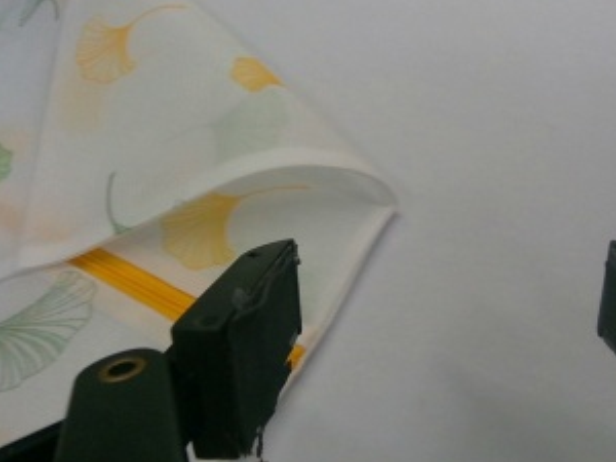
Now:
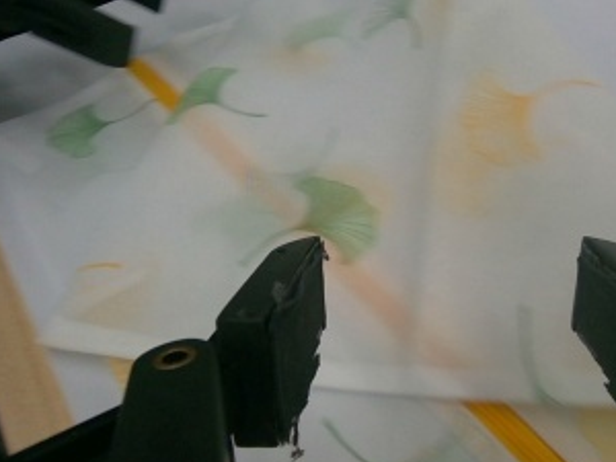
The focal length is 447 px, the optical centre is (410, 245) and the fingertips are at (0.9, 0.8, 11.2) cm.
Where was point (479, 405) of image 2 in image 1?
[81, 258]
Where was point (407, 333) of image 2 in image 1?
[24, 230]
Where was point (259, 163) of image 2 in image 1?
out of view
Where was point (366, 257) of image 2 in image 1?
out of view
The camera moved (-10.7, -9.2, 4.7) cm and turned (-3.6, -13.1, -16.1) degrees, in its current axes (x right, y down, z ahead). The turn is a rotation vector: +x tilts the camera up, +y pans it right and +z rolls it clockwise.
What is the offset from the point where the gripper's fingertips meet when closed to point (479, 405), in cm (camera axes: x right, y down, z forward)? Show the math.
Match in image 1: (81, 258)
Lens distortion: small
Without the rotation = (81, 258) rotated by (3.6, 13.1, 16.1) degrees = (227, 162)
Disparity in x = 227 - 479 = -252 px
Pixels from centre = 227 - 410 = -183 px
Depth = (focal length · move right - pixels from centre · move ahead) / disparity = (447 · (-10.7) - (-183) · 4.7) / (-252) = (-4782.9 - (-860.1)) / (-252) = -3922.8 / (-252) = 15.6 cm
Right of the camera = (x - centre x) · depth / focal length = (479 - 410) · 15.6 / 447 = 2.4 cm
Down from the camera = (y - centre y) · depth / focal length = (405 - 245) · 15.6 / 447 = 5.6 cm
From the fingertips = (right, down, depth) - fingertips = (2.4, 5.6, 15.6) - (0.9, 0.8, 11.2) = (1.5, 4.8, 4.4) cm
Between the fingers? no
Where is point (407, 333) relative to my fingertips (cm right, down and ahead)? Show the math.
Match in image 1: (24, 230)
Lens distortion: small
Without the rotation = (24, 230) rotated by (3.6, 13.1, 16.1) degrees = (191, 127)
Disparity in x = 191 - 407 = -216 px
Pixels from centre = 191 - 410 = -219 px
Depth = (focal length · move right - pixels from centre · move ahead) / disparity = (447 · (-10.7) - (-219) · 4.7) / (-216) = (-4782.9 - (-1029.3)) / (-216) = -3753.6 / (-216) = 17.4 cm
Right of the camera = (x - centre x) · depth / focal length = (407 - 410) · 17.4 / 447 = -0.1 cm
Down from the camera = (y - centre y) · depth / focal length = (333 - 245) · 17.4 / 447 = 3.4 cm
From the fingertips = (right, down, depth) - fingertips = (-0.1, 3.4, 17.4) - (0.9, 0.8, 11.2) = (-1.0, 2.6, 6.2) cm
Between the fingers? no
